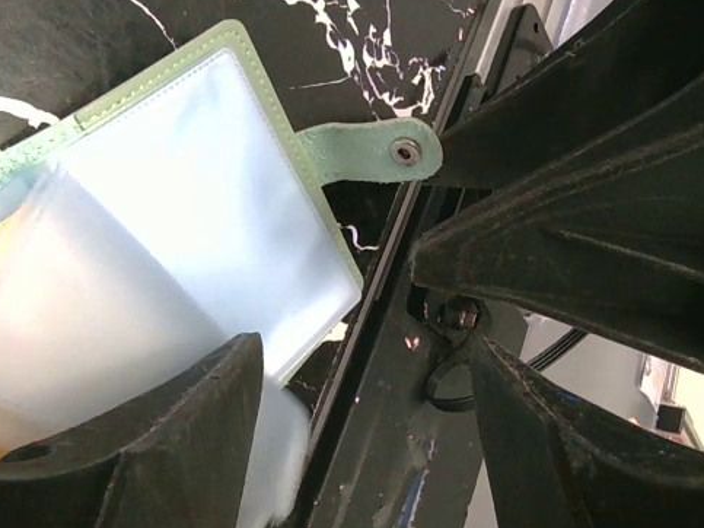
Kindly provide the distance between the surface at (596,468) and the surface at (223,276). 122 mm.
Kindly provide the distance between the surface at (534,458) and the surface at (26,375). 107 mm.
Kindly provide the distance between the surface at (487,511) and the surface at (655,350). 221 mm.
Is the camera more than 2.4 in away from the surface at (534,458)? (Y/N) Y.
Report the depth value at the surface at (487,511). 319 mm.
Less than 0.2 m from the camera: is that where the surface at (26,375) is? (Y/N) Y.
